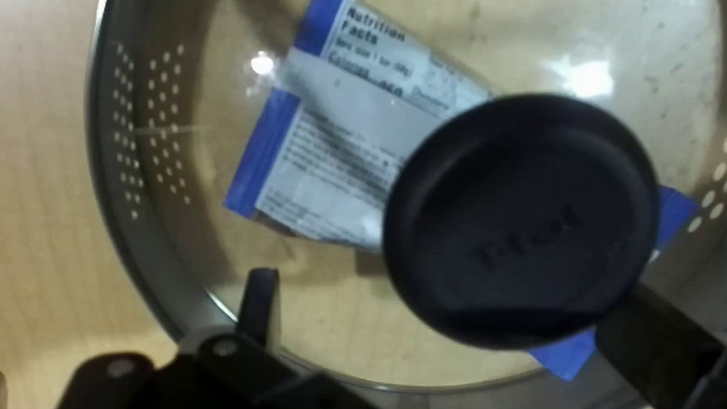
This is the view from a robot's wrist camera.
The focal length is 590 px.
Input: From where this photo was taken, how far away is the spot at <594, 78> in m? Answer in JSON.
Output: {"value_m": 0.189}
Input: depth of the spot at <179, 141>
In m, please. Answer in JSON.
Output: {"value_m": 0.188}
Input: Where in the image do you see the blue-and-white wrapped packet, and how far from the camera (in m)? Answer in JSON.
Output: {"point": [345, 128], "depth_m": 0.173}
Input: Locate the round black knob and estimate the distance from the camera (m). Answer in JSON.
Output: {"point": [521, 216], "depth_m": 0.123}
